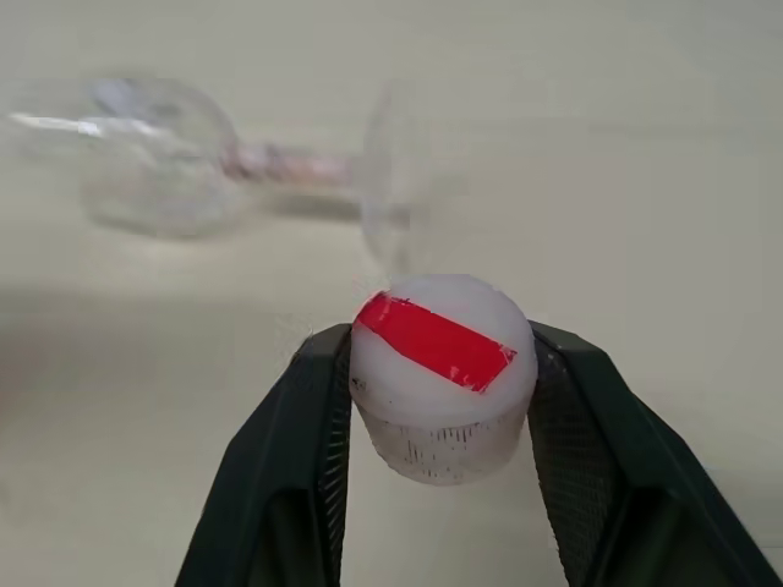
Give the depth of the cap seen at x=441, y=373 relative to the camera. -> 0.076 m or so.
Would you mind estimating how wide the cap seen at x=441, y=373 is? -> Probably around 0.031 m.
